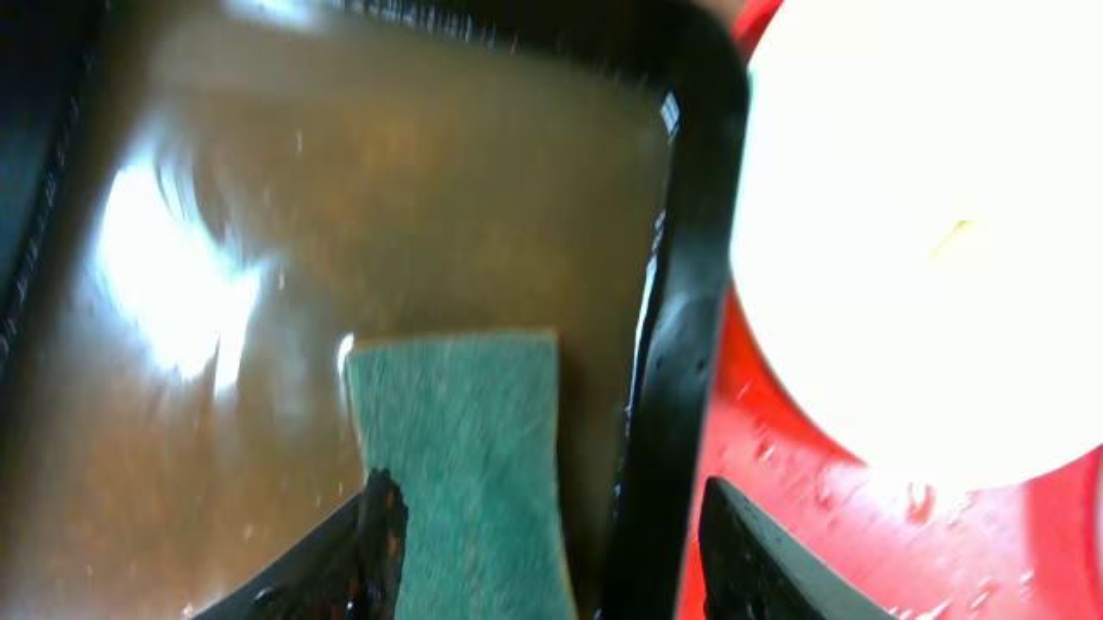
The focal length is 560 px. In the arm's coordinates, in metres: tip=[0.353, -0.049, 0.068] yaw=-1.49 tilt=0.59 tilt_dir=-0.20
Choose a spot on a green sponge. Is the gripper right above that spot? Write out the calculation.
Green sponge: at (454, 395)
Where the gripper would land: (507, 455)
Offset right in the picture ≈ -0.016 m
Offset up in the picture ≈ 0.017 m
Picture right, in the arm's axes = (cos(yaw), sin(yaw)) = (cos(-1.49), sin(-1.49)) = (0.081, -0.997)
Picture up, in the arm's axes = (-sin(yaw), cos(yaw)) = (0.997, 0.081)
Move = offset right × picture right + offset up × picture up = -0.016 × (0.081, -0.997) + 0.017 × (0.997, 0.081) = (0.016, 0.017) m
New position = tip + move = (0.353, -0.049) + (0.016, 0.017) = (0.369, -0.032) m
Distance to move = √(0.016² + 0.017²) = 0.023 m
Lined up (within 0.02 m)? 0.023 ≥ 0.02, so no
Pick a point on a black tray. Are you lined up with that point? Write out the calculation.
Black tray: at (652, 42)
Where the gripper would land: (507, 455)
Offset right in the picture ≈ 0.039 m
Offset up in the picture ≈ 0.120 m
Picture right, in the arm's axes = (cos(yaw), sin(yaw)) = (cos(-1.49), sin(-1.49)) = (0.081, -0.997)
Picture up, in the arm's axes = (-sin(yaw), cos(yaw)) = (0.997, 0.081)
Move = offset right × picture right + offset up × picture up = 0.039 × (0.081, -0.997) + 0.120 × (0.997, 0.081) = (0.123, -0.029) m
New position = tip + move = (0.353, -0.049) + (0.123, -0.029) = (0.476, -0.078) m
Distance to move = √(0.123² + (-0.029)²) = 0.126 m
Lined up (within 0.02 m)? 0.126 ≥ 0.02, so no
